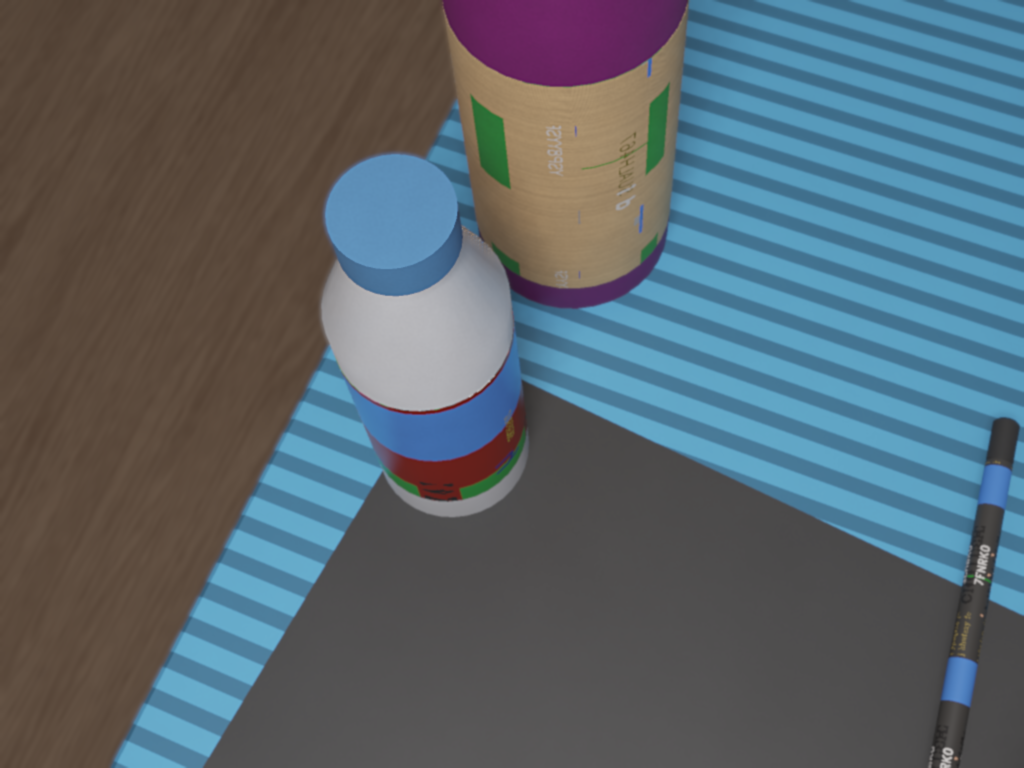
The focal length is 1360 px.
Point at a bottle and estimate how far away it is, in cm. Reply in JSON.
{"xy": [424, 337], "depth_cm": 32.5}
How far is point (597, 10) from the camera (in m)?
0.321
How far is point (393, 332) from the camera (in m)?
0.323
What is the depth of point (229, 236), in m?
1.547
